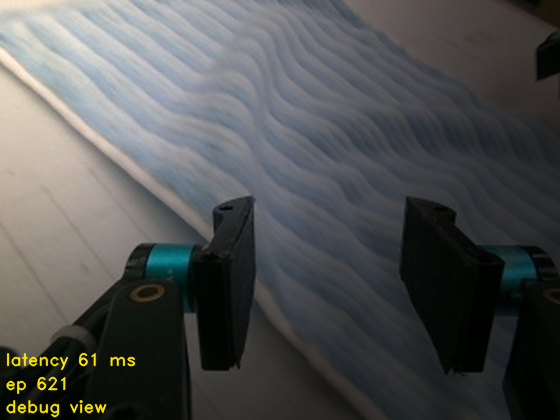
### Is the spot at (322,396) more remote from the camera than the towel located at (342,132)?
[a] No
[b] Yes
a

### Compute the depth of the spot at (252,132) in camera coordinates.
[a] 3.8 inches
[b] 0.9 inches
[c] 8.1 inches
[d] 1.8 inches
c

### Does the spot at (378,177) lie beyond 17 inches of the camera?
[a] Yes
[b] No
b

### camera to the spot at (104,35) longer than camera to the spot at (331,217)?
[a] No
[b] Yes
b

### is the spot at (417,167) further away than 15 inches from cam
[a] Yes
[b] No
b

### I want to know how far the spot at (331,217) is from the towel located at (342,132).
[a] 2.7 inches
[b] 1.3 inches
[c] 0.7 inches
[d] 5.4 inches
a

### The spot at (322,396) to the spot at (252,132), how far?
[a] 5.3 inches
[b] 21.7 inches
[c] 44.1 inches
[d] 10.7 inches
a

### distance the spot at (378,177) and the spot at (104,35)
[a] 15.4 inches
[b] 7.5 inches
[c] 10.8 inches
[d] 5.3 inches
b

